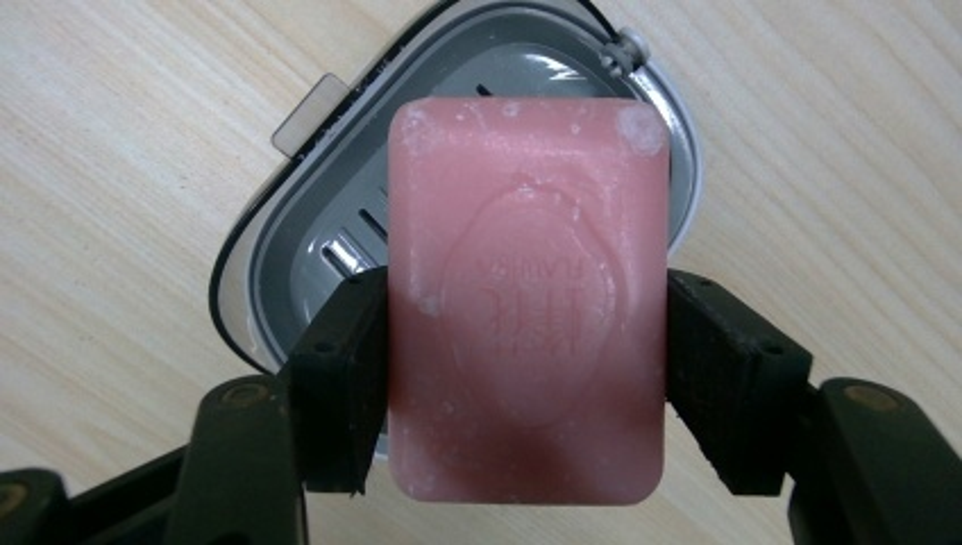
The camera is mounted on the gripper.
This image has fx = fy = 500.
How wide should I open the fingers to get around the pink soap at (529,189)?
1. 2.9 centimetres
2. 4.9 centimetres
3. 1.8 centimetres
2
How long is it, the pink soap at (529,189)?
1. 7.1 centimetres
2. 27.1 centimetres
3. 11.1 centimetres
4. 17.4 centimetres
1
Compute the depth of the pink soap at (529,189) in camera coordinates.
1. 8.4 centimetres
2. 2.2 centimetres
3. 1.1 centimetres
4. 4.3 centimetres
1
